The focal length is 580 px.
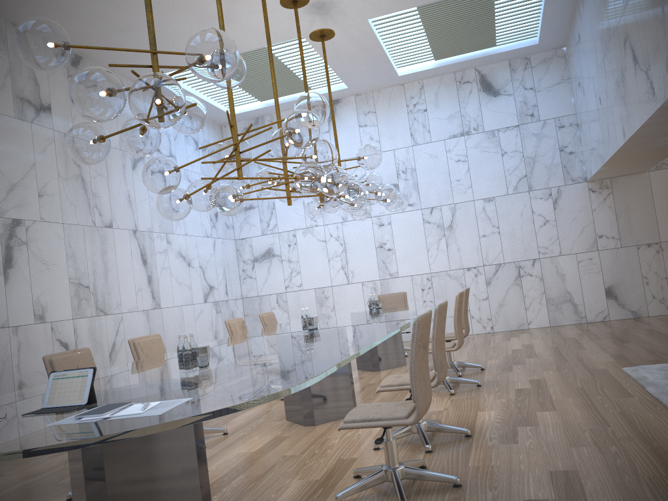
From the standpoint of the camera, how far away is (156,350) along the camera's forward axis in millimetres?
5409

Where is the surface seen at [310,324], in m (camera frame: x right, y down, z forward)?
(-0.23, 0.70, 5.49)

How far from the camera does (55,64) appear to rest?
3162mm

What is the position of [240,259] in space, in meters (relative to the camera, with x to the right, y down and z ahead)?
(-1.99, 0.20, 12.27)

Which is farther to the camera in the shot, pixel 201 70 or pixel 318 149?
pixel 318 149

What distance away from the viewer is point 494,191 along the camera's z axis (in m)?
10.8

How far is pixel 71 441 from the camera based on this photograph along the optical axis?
1.79 m

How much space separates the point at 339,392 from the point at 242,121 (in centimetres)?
833

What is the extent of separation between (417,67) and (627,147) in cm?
453

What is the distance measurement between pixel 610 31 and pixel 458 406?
4930mm

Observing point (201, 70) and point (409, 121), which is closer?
point (201, 70)

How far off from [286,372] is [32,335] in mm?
5234

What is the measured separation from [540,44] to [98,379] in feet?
31.2

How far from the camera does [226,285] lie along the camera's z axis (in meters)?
11.6

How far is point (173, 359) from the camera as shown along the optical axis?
4320mm

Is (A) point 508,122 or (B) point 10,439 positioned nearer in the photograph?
(B) point 10,439

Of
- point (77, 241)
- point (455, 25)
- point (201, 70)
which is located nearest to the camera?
point (201, 70)

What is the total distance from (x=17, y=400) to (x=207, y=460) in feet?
6.00

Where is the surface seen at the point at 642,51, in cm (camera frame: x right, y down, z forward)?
(309, -199, 579)

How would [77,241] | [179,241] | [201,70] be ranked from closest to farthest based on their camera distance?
[201,70]
[77,241]
[179,241]

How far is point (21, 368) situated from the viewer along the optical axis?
6.56 m

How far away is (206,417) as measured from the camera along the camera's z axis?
6.46 ft

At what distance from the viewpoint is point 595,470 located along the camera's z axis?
3234 mm
